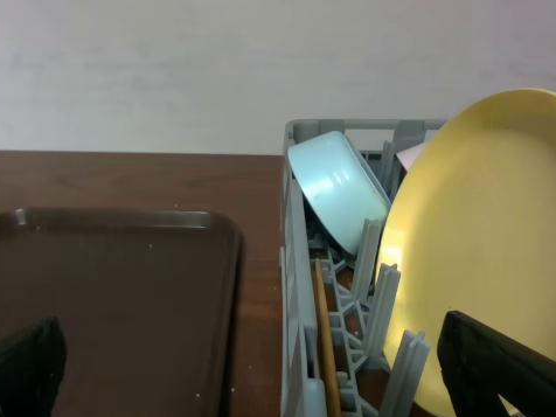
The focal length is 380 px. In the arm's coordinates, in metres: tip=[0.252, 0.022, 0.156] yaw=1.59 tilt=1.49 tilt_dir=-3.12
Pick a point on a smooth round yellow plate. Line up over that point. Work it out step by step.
Smooth round yellow plate: pixel (500, 243)
Spot straight below the gripper: below the picture
Offset right in the picture ~ 0.151 m
Offset up in the picture ~ 0.122 m
Picture right, in the arm's axes = (cos(yaw), sin(yaw)) = (cos(1.59), sin(1.59)) = (-0.019, 1.000)
Picture up, in the arm's axes = (-sin(yaw), cos(yaw)) = (-1.000, -0.019)
Move = offset right * picture right + offset up * picture up = 0.151 * (-0.019, 1.000) + 0.122 * (-1.000, -0.019) = (-0.125, 0.149) m
Goal = tip + move = (0.252, 0.022) + (-0.125, 0.149) = (0.127, 0.171) m
Distance to move = sqrt((-0.125)**2 + 0.149**2) = 0.194 m
Lined up before moving (within 0.02 m)? 0.194 >= 0.02, so no
